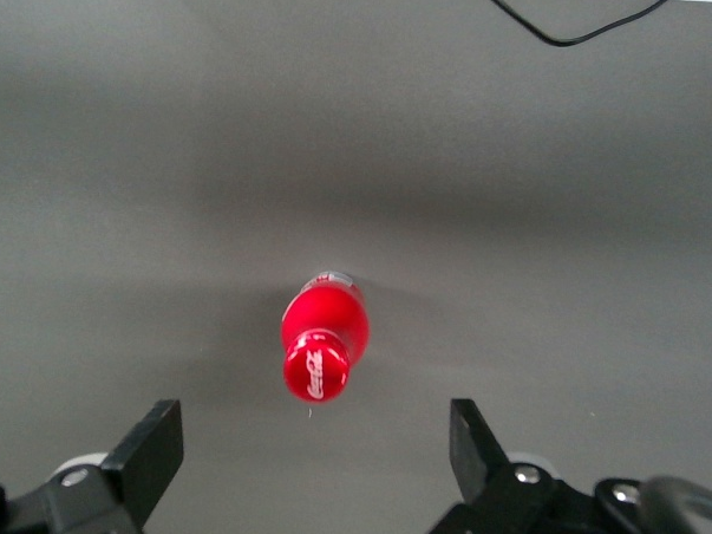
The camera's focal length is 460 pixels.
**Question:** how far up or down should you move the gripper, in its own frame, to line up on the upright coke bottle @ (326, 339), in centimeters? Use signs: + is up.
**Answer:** 0.7

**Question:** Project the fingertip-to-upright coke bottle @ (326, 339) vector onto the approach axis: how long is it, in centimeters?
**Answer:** 5.3

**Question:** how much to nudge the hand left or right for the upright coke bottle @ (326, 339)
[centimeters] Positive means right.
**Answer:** 0.4

